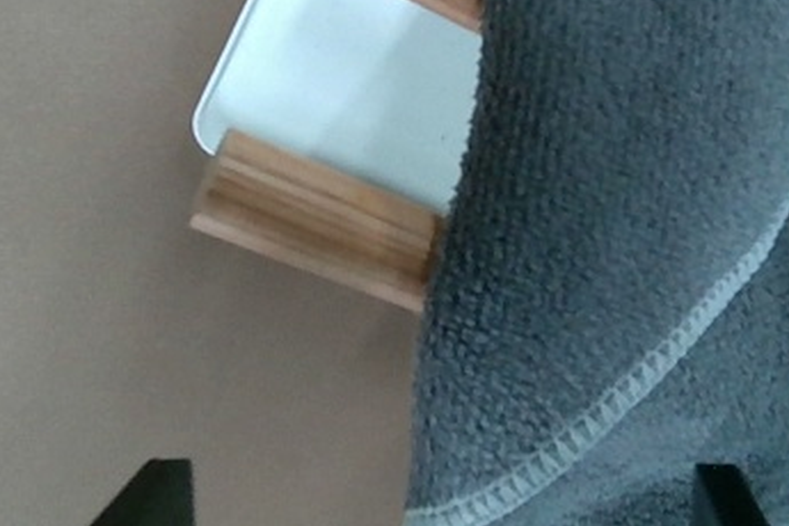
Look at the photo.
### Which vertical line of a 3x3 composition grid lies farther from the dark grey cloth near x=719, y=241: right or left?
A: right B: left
B

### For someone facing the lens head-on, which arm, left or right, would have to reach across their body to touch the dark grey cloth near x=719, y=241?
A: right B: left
A

